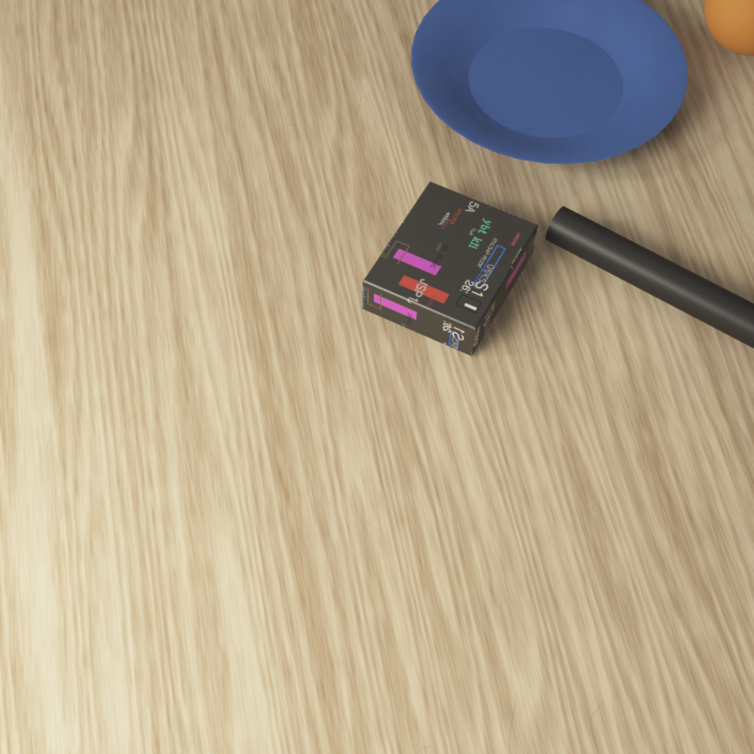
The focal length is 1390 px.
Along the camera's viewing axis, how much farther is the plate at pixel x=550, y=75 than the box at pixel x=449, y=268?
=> ~5.2 in
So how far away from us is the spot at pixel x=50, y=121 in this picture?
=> ~37.6 in
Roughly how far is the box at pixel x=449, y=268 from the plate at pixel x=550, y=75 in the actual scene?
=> ~8.3 in
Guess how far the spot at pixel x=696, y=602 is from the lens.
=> ~30.1 in
